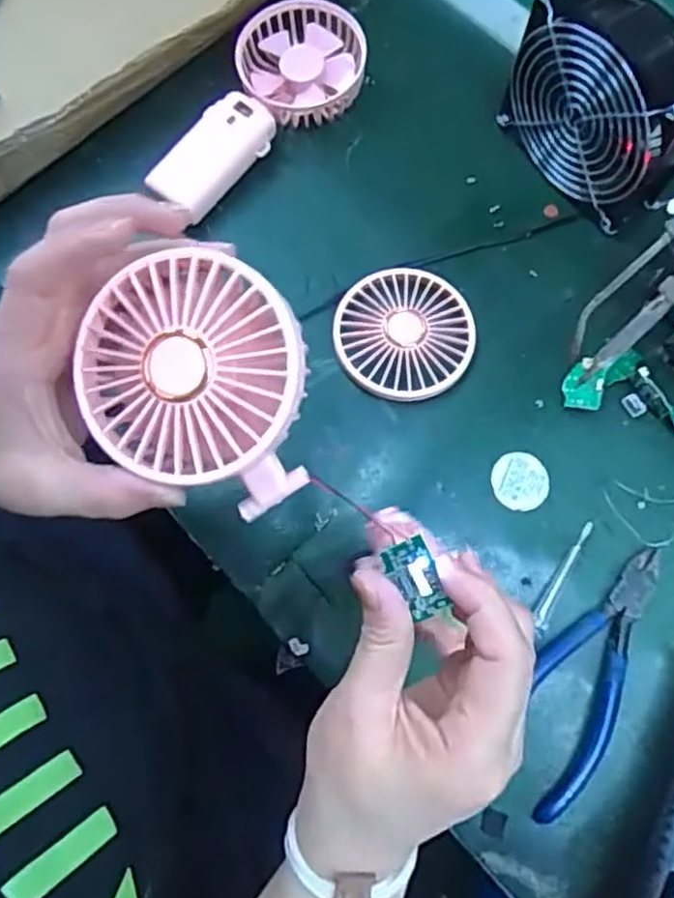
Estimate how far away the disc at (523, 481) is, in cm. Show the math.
Opposite edges: (520, 451), (520, 512)
True size: about 3.7 cm
Size in the image = 512 - 451 = 61 px
Focal length: about 720 px
Depth = focal length * true size / size in the image = 720 * 3.7 / 61 = 43.7 cm
